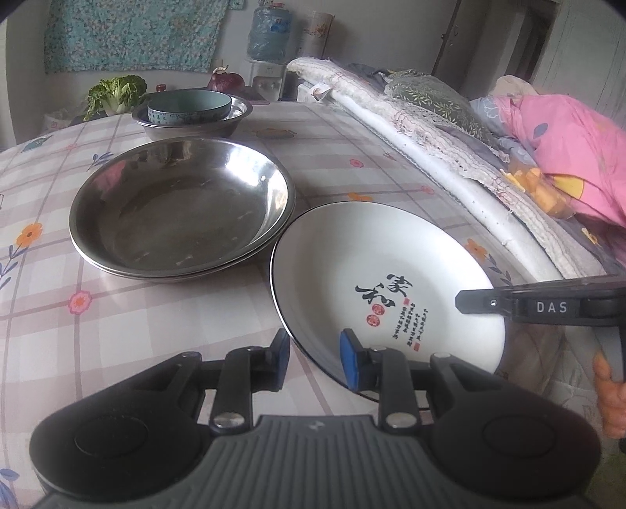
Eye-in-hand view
Q: Depth reading at the counter at (117, 333) in m?
A: 0.16m from the camera.
Q: Depth reading at the plate at (376, 274) in m?
A: 0.22m from the camera.
Q: Depth reading at the spot at pixel (90, 310) in m?
A: 0.16m from the camera.
Q: Depth reading at the spot at pixel (261, 452) in m?
A: 0.05m from the camera.
Q: Depth reading at the spot at pixel (459, 285) in m?
A: 0.22m from the camera.
Q: Depth reading at the spot at pixel (184, 339) in m?
A: 0.17m from the camera.
Q: Need depth of the spot at pixel (134, 189) from the camera. Measure in m.
A: 0.24m from the camera.
